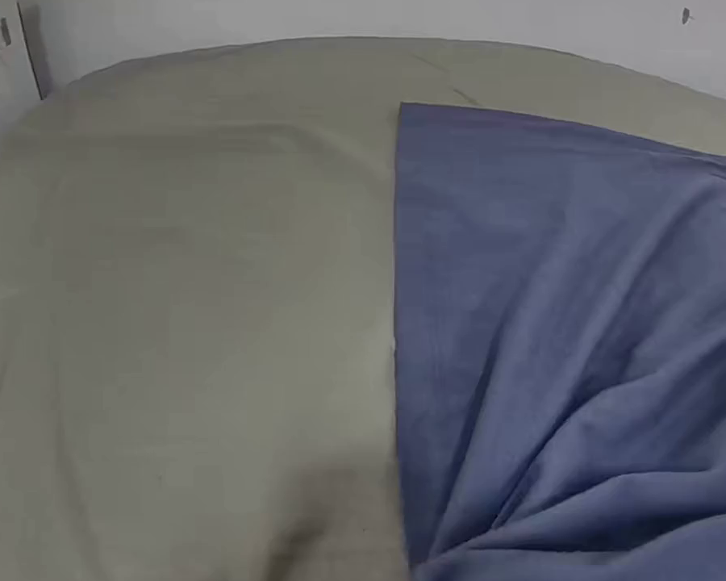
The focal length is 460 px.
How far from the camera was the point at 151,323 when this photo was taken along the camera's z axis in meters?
0.231

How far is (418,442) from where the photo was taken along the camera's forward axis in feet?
0.560

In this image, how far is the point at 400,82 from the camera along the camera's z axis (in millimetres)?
562

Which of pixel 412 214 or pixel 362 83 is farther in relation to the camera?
pixel 362 83

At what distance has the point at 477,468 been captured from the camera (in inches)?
6.11

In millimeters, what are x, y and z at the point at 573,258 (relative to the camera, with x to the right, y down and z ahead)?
(120, -23, 250)

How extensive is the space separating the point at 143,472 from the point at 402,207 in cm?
21.4

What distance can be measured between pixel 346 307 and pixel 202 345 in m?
0.074

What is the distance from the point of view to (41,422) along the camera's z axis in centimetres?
19.0

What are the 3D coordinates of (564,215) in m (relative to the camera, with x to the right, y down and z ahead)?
(0.131, -0.056, 0.288)

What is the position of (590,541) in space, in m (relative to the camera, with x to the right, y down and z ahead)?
(0.079, 0.085, 0.128)

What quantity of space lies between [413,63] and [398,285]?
22.40 inches

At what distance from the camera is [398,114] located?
44.7 cm

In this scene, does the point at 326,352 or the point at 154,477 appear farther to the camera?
the point at 326,352

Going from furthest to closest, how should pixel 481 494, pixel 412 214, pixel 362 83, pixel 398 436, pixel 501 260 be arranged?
pixel 362 83
pixel 412 214
pixel 501 260
pixel 398 436
pixel 481 494

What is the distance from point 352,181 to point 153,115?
35.2 cm

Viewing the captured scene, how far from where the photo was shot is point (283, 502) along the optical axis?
0.510 feet

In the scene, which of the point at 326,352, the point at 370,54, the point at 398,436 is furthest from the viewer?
the point at 370,54

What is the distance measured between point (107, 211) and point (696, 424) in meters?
0.408

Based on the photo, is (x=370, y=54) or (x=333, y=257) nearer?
(x=333, y=257)

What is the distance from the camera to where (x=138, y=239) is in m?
0.296

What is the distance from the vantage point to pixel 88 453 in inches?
6.88

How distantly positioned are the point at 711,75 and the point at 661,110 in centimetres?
63.4
